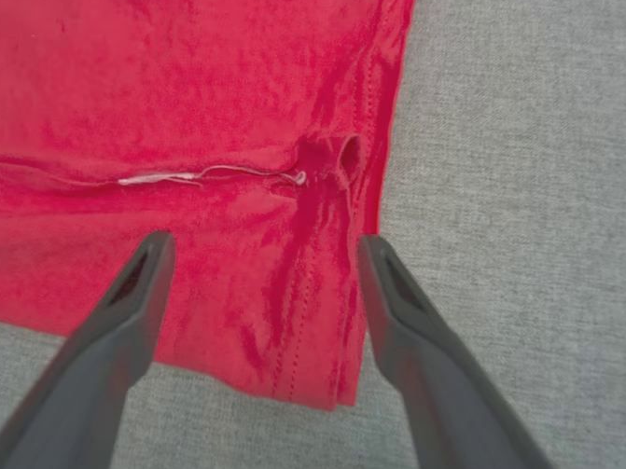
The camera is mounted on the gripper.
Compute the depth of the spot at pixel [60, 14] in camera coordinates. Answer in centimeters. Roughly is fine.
18cm, roughly.
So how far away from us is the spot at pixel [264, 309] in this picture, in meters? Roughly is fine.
Roughly 0.15m from the viewpoint.
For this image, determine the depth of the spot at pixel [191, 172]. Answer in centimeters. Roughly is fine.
It's about 16cm away.
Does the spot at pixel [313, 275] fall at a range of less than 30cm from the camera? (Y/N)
Y
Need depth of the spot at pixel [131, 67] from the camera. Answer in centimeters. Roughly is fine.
Looks like 18cm.
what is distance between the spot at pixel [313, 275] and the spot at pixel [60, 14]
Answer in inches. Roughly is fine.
I'd say 6in.
